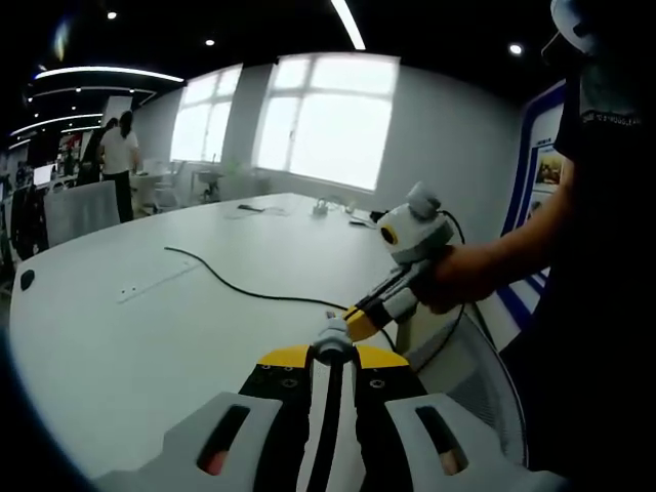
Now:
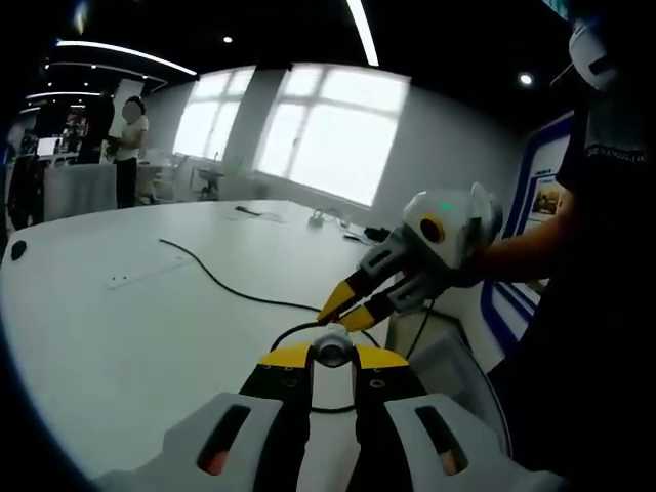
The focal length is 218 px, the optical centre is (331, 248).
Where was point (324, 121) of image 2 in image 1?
[317, 110]
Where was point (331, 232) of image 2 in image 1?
[336, 219]
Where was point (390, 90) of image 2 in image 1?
[380, 73]
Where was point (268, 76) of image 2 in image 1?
[255, 72]
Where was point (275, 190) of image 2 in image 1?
[276, 183]
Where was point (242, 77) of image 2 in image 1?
[230, 77]
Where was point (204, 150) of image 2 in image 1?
[202, 153]
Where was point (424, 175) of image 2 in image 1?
[424, 154]
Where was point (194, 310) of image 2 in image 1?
[204, 312]
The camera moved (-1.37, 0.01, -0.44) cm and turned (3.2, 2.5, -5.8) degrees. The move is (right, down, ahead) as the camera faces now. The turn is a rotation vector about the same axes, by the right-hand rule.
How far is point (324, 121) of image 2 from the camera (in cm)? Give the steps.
Match in image 1: (317, 110)
Lens distortion: too large to triangulate
Depth ≈ 252.0 cm
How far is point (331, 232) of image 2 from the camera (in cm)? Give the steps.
Match in image 1: (336, 219)
Lens distortion: small
With the camera's turn undone = (336, 219) rotated by (-3.2, -2.5, 5.8) degrees = (329, 231)
Disparity in x = 329 - 331 = -2 px, too small to triangulate
Depth ≈ 146.6 cm
